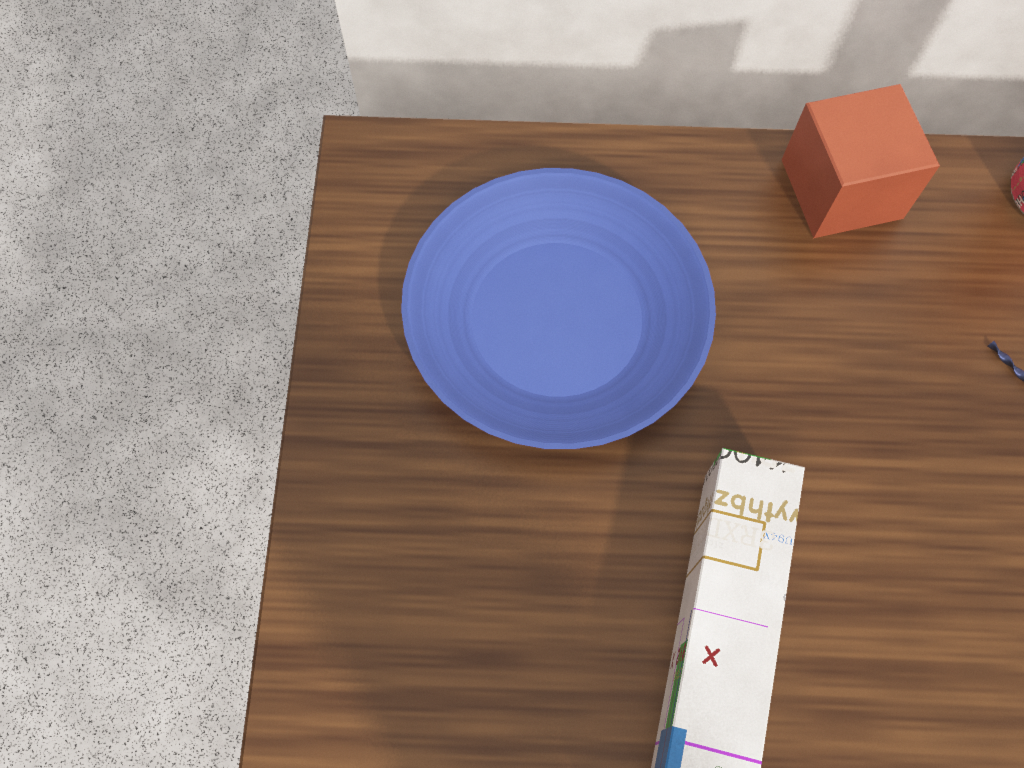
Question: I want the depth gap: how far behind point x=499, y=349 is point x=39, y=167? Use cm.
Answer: Relative to point x=499, y=349, point x=39, y=167 is further back by 97.8 centimeters.

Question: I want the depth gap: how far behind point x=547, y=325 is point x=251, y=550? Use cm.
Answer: Relative to point x=547, y=325, point x=251, y=550 is further back by 75.3 centimeters.

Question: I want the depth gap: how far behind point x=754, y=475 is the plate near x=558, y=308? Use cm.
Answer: Relative to point x=754, y=475, the plate near x=558, y=308 is further back by 7.9 centimeters.

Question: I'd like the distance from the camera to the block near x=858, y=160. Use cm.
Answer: The z-distance from the camera to the block near x=858, y=160 is 51.4 centimeters.

